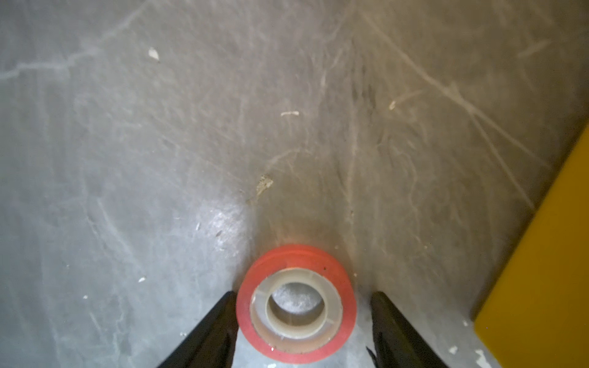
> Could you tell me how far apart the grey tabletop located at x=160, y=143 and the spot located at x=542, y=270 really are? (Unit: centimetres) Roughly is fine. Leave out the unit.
15
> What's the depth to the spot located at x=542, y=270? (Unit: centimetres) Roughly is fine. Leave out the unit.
7
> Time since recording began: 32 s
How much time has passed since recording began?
32 seconds have passed since recording began.
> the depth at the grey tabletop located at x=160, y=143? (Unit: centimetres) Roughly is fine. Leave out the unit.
8
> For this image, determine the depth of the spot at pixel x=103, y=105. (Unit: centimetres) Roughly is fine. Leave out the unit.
8
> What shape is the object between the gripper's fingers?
A round ring
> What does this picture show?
A robot's black gripper fingers are on either side of a red and white ring on a scuffed grey surface, with part of a yellow object at the right edge.
